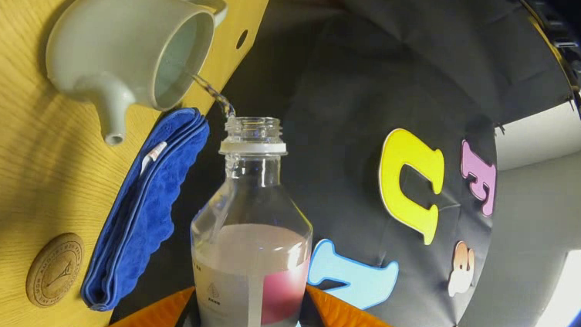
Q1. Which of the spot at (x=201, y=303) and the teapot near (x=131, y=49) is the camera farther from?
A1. Given the spot at (x=201, y=303) and the teapot near (x=131, y=49), the farther one from the lens is the spot at (x=201, y=303).

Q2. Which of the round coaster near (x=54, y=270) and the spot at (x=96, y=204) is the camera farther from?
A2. Given the round coaster near (x=54, y=270) and the spot at (x=96, y=204), the farther one from the lens is the spot at (x=96, y=204).

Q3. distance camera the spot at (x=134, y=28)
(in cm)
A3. The estimated depth of the spot at (x=134, y=28) from the camera is 6.6 cm.

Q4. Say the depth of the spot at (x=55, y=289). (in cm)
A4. The z-distance from the camera to the spot at (x=55, y=289) is 11.0 cm.

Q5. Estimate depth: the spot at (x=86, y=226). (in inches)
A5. The spot at (x=86, y=226) has a depth from the camera of 6.8 in.

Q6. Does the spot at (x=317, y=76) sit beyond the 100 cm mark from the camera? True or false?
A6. false

